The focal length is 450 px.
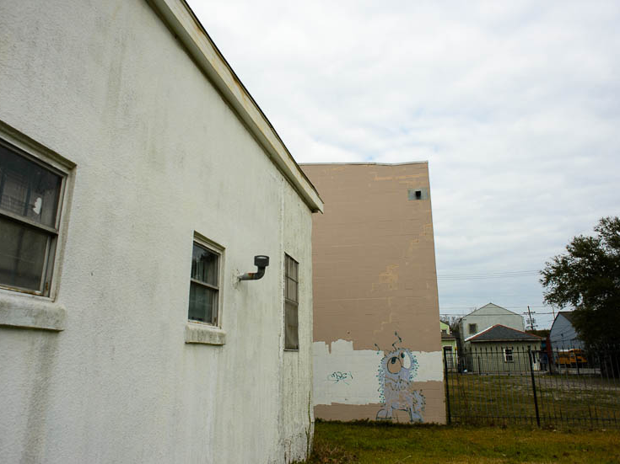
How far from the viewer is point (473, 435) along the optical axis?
33.9 feet

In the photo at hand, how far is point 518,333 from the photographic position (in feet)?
135

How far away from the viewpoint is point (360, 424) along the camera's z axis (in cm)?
1193

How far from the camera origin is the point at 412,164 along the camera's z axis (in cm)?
1342

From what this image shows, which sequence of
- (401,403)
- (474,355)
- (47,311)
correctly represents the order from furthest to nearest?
(474,355) > (401,403) > (47,311)

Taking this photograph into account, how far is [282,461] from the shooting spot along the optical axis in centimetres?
637

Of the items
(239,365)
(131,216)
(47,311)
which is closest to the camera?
(47,311)

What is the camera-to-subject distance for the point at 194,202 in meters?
4.43

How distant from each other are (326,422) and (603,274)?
2315 centimetres

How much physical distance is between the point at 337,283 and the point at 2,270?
11061 millimetres

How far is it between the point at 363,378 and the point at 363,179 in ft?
18.9

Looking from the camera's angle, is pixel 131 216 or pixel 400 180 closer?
pixel 131 216

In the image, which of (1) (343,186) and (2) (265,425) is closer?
(2) (265,425)

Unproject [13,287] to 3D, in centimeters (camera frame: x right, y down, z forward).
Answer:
(-168, 32, 254)

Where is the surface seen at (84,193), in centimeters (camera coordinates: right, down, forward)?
(-149, -26, 297)

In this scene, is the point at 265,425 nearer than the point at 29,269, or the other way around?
the point at 29,269

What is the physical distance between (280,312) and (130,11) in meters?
4.59

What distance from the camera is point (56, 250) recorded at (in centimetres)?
277

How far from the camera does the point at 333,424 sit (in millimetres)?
12003

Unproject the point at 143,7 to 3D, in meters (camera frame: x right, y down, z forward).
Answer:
(-1.40, -1.89, 3.77)

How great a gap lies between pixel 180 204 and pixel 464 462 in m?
6.79

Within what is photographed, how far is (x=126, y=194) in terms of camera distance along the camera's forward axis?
3391mm

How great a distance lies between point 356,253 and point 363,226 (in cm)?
83
